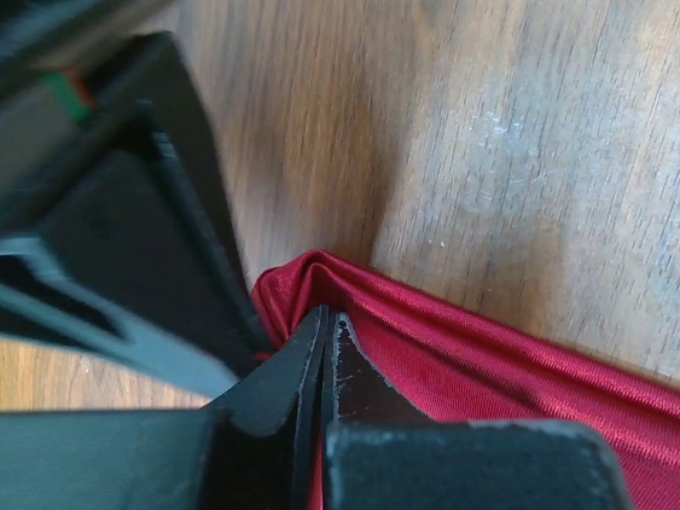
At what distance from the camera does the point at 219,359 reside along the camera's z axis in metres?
0.11

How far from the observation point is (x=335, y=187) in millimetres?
149

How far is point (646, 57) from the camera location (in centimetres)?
10.6

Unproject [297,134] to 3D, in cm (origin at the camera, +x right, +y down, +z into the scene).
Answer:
(-1.4, -3.9, 15.2)

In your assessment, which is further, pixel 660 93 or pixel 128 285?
pixel 660 93

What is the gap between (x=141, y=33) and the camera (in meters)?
0.09

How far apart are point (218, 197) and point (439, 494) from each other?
0.09m

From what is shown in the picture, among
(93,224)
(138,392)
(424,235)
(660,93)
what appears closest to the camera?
(93,224)

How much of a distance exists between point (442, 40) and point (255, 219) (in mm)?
83

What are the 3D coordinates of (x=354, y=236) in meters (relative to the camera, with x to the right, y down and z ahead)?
(0.005, -0.006, 0.148)

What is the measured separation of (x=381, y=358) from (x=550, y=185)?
0.07 meters

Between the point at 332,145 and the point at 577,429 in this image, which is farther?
the point at 332,145

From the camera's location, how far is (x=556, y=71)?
115mm

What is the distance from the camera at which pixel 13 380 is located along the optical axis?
0.26 meters

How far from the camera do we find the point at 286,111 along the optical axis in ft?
0.50

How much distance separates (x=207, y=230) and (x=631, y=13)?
0.358 ft

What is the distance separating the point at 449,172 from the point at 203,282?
0.240 ft

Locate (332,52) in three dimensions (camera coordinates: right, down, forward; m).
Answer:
(-0.002, -0.062, 0.142)

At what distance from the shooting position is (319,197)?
0.15 meters

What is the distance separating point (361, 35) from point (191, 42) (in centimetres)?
6.7

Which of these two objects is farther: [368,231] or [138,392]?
[138,392]

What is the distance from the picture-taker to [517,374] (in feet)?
0.42

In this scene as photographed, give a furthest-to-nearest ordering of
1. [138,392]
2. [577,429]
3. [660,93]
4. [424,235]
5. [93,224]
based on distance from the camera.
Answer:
[138,392], [424,235], [660,93], [93,224], [577,429]
